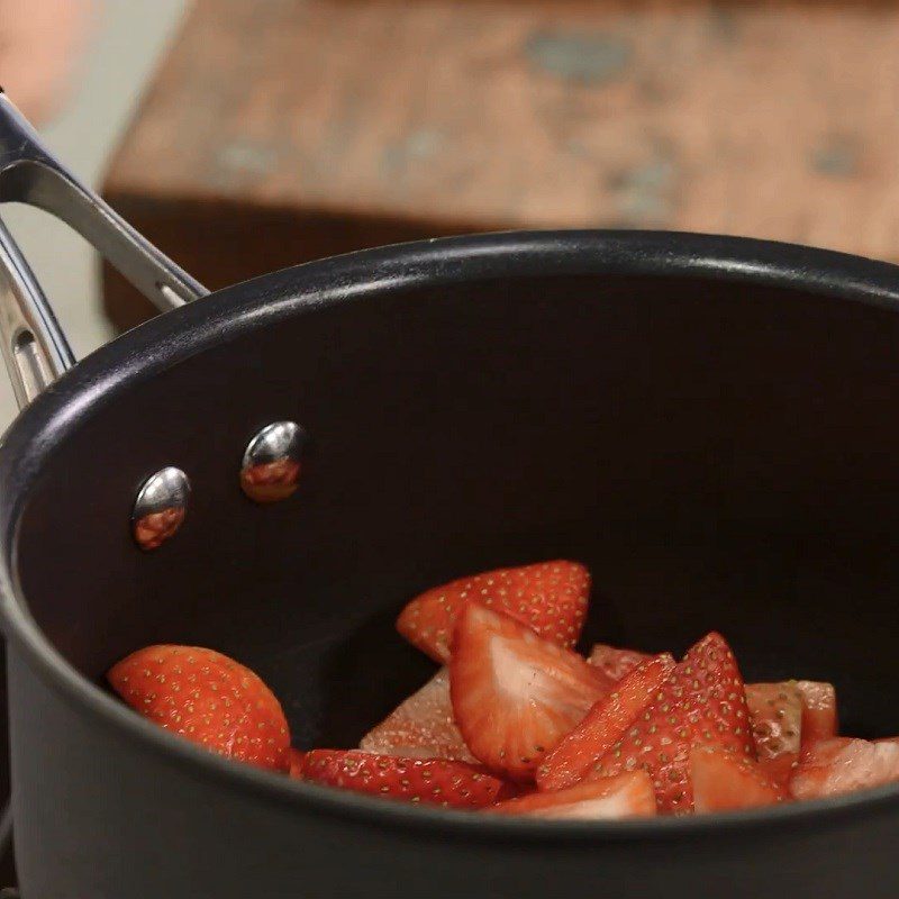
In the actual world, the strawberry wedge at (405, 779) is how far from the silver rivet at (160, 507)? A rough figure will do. 0.06 meters
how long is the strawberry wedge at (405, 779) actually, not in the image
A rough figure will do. 0.03 meters
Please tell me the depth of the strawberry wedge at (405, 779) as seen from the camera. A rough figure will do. 0.38 meters
